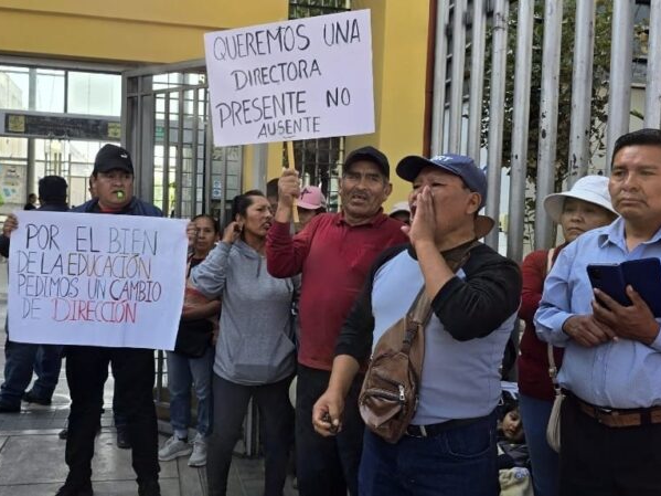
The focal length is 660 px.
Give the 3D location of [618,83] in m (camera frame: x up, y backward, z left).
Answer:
(0.81, -3.35, -1.41)

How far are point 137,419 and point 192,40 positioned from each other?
3594mm

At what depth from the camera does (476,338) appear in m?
2.20

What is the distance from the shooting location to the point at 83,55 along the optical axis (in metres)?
5.63

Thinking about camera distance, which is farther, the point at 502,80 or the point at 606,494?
the point at 502,80

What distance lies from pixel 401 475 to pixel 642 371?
0.84 m

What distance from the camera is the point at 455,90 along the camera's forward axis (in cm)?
445

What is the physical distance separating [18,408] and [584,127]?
494 cm

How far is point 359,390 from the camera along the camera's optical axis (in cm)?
297

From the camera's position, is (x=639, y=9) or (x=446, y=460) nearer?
(x=446, y=460)

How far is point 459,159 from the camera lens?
232 cm

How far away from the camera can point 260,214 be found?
3.65 m

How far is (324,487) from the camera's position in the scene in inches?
124

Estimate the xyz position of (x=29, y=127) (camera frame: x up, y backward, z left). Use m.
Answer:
(2.29, -12.35, 5.73)

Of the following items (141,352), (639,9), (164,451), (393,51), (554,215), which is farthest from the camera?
(639,9)

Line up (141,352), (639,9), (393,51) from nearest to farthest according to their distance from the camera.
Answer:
1. (141,352)
2. (393,51)
3. (639,9)

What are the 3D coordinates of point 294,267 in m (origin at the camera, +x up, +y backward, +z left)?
(-0.10, -3.30, 0.18)

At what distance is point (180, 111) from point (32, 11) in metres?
1.79

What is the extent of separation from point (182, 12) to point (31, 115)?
7.73 metres

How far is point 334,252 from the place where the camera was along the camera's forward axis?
3.16 m

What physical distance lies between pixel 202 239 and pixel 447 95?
2.17 metres

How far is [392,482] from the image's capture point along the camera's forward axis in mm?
2326

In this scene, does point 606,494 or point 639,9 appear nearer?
point 606,494
